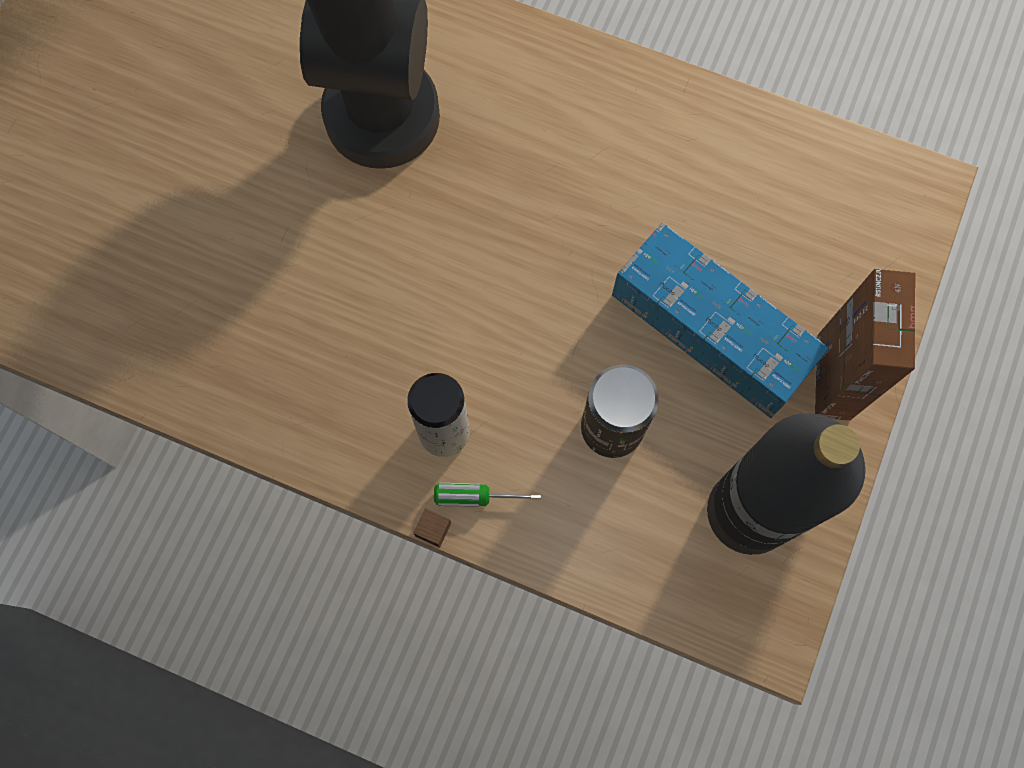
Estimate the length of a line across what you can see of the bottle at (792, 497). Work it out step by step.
Actual size ≈ 8.9 cm
Opposite edges: (760, 439), (810, 529)
Apparent size = √((810 - 760)² + (529 - 439)²) = 103 px
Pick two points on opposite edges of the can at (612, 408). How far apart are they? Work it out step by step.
Actual size ≈ 6.2 cm
Opposite edges: (588, 396), (648, 426)
Apparent size = √((648 - 588)² + (426 - 396)²) = 67 px
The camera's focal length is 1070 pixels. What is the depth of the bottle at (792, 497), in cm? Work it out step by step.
Distance from the camera = focal length × actual size / apparent size = 1070 × 8.9 / 103 = 92.5 cm
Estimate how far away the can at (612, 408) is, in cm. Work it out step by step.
Distance from the camera = focal length × actual size / apparent size = 1070 × 6.2 / 67 = 99.0 cm
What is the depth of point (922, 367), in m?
2.100
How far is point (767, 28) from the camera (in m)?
2.310
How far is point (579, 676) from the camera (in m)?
1.939
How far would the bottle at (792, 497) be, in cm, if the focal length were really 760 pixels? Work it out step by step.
Distance from the camera = focal length × actual size / apparent size = 760 × 8.9 / 103 = 65.7 cm
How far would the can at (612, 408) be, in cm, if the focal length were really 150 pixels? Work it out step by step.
Distance from the camera = focal length × actual size / apparent size = 150 × 6.2 / 67 = 13.9 cm
